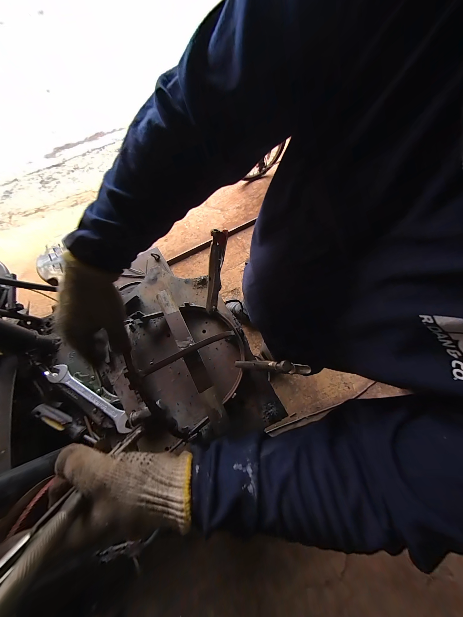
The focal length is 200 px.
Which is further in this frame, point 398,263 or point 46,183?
point 46,183

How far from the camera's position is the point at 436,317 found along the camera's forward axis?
13.9cm

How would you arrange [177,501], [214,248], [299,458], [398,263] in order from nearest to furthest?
[398,263], [177,501], [299,458], [214,248]

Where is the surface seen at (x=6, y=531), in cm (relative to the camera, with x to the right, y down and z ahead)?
(-29.8, 29.6, 26.7)

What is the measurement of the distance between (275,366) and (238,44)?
0.993 ft

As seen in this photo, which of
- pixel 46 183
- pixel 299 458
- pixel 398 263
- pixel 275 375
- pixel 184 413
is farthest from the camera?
pixel 46 183

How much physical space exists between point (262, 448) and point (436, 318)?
0.207 meters

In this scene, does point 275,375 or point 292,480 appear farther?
point 275,375

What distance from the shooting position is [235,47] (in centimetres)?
16.4

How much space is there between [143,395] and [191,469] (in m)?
0.134

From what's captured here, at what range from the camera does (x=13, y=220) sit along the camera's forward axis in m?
1.839

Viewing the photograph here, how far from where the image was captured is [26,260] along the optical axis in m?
1.646

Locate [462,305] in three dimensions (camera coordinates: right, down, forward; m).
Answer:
(0.145, -0.002, 0.126)

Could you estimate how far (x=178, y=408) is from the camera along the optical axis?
1.297 feet

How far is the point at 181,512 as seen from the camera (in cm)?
18.5

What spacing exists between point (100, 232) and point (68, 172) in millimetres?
2631

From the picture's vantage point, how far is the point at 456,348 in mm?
141

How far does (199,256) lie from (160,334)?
1.079 meters

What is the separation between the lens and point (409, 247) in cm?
14.8

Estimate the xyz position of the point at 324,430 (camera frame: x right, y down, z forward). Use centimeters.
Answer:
(10.9, 14.4, 23.6)

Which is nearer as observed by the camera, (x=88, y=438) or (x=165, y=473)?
(x=165, y=473)

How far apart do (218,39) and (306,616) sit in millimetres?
1840

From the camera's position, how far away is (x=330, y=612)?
942 mm
